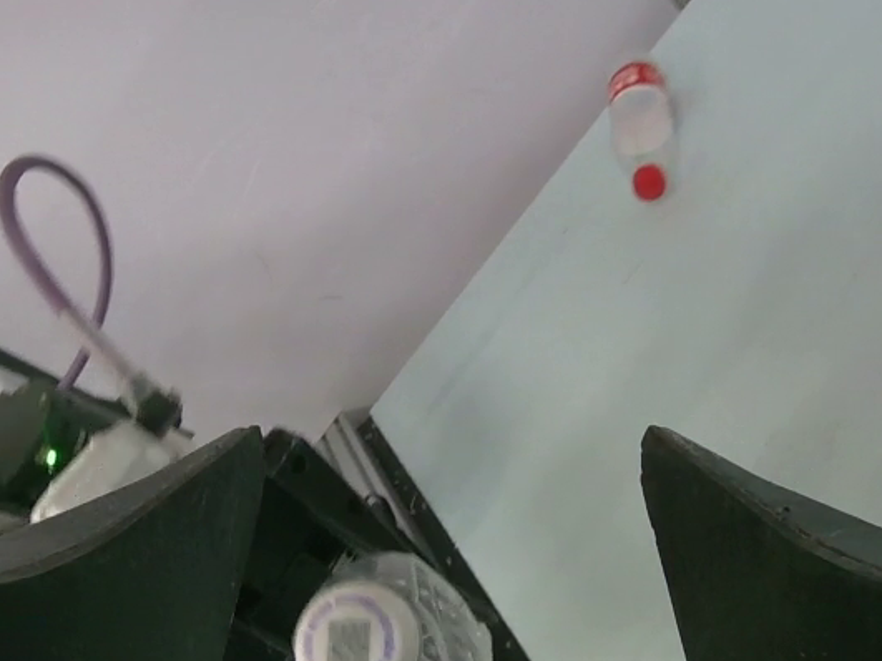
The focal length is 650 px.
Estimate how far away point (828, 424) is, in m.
0.422
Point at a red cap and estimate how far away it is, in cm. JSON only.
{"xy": [650, 180], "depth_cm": 62.9}
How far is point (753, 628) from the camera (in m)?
0.093
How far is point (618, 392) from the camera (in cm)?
56.7
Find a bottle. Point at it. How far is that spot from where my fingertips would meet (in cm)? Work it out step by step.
Where the fingertips would meet: pixel (450, 441), depth ≈ 14.9 cm
Bottle: pixel (641, 113), depth ≈ 68.8 cm
Ahead = object depth - fingertip depth = 68.8 - 14.9 = 53.9 cm
Right of the fingertips ≈ 19.9 cm
Down from the fingertips ≈ -28.7 cm
Distance = sqrt(ahead^2 + right^2 + down^2) = sqrt(53.9^2 + 19.9^2 + (-28.7)^2) = 64.2 cm
